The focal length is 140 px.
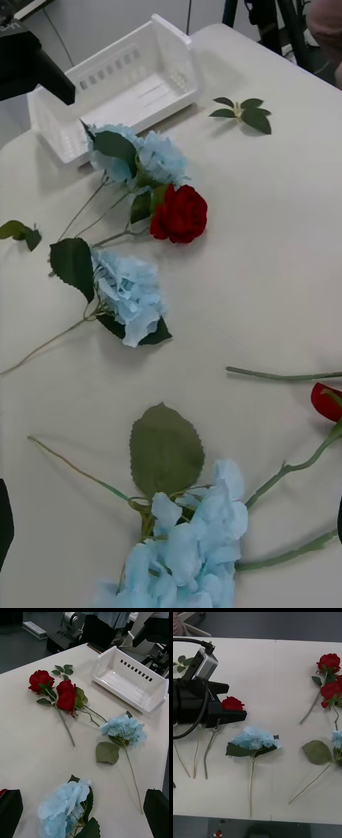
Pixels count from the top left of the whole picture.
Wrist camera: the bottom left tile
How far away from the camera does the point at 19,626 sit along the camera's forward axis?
2358 mm

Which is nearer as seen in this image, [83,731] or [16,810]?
[16,810]

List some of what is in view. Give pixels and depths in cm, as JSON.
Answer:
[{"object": "white slotted tray", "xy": [130, 682], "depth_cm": 82.2}]

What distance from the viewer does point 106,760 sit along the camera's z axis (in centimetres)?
45.2

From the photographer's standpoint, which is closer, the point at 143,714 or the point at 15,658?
the point at 143,714

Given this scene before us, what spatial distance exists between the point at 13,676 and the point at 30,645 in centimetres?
195.5

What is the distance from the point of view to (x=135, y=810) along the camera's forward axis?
15.54 inches

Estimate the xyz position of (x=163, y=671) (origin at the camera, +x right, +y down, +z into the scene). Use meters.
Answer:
(0.653, -0.438, 1.125)

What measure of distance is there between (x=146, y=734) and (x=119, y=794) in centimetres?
27.0

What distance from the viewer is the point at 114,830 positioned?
347 mm

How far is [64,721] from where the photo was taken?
502mm

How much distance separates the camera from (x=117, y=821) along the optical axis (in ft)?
1.187

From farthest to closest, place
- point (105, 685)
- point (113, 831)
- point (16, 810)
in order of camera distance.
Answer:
point (105, 685), point (113, 831), point (16, 810)

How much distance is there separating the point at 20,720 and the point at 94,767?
11.01 inches

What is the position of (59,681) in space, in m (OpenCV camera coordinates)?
(-0.109, -0.196, 0.623)

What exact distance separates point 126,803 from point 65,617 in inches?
85.00

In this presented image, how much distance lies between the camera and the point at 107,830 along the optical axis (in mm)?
342

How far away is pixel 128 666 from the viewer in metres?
0.808
